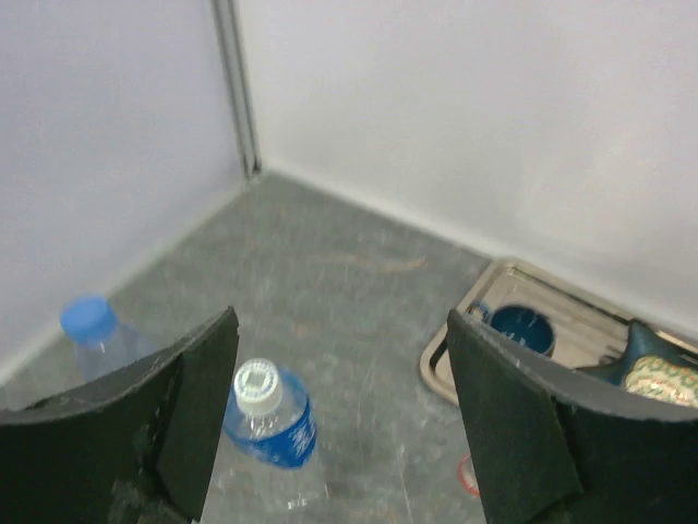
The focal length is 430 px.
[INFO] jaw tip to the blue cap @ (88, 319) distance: 9.0 inches
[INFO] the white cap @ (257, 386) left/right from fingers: left 2.2 inches
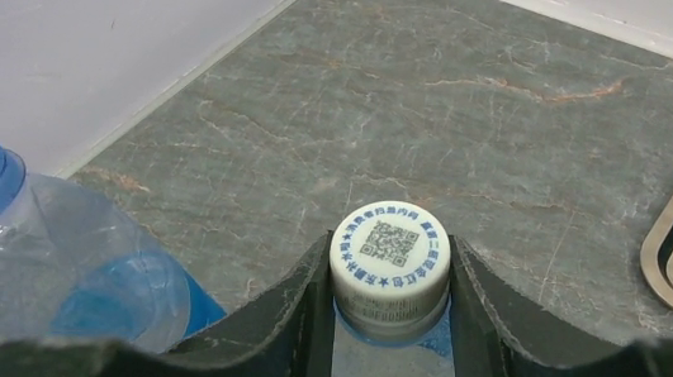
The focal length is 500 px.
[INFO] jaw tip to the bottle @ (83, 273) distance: 4.3 inches
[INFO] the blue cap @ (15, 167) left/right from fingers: left 4.4 inches
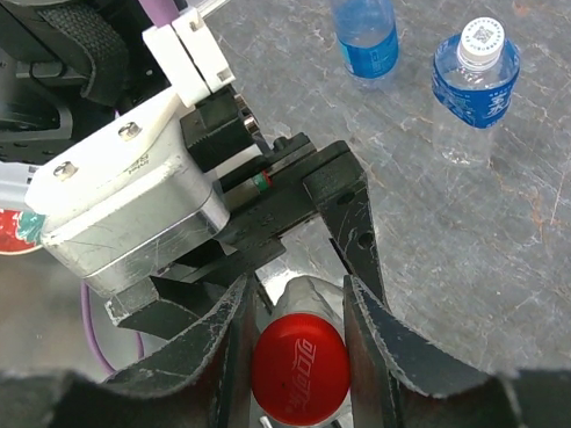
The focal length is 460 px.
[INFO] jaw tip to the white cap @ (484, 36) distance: 10.4 inches
